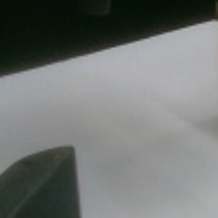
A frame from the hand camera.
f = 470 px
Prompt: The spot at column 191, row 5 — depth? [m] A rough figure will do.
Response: 1.23

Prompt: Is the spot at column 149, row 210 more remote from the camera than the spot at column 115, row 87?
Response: No

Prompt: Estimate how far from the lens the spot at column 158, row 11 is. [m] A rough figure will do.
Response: 1.20

